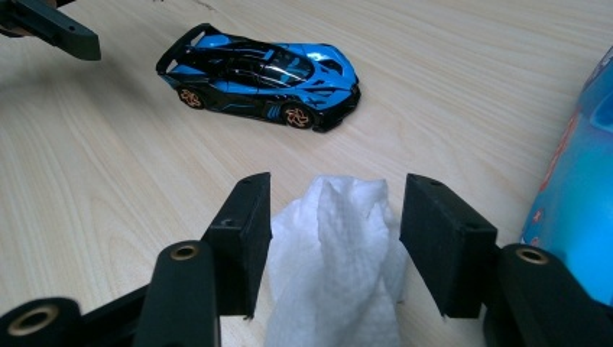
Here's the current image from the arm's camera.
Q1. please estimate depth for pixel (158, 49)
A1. 0.314 metres.

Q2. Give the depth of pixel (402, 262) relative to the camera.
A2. Looks like 0.139 metres.

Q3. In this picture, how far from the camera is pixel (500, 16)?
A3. 0.271 metres, roughly.

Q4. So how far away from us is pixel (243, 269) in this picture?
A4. About 0.071 metres from the camera.

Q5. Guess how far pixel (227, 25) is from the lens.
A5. Somewhere near 0.326 metres.

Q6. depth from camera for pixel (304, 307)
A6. The depth is 0.123 metres.

